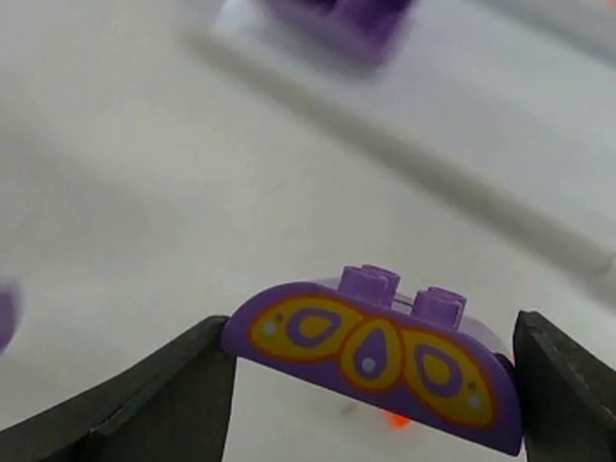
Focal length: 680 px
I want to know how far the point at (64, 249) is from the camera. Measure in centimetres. 33
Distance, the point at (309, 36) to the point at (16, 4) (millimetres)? 166
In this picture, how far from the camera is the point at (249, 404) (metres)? 0.28
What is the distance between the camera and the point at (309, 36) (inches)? 12
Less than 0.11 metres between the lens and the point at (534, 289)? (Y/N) N
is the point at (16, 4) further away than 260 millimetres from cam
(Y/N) Y
